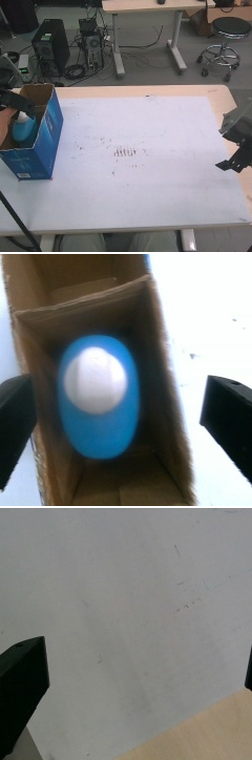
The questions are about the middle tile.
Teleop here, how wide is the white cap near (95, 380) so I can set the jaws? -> 32 mm
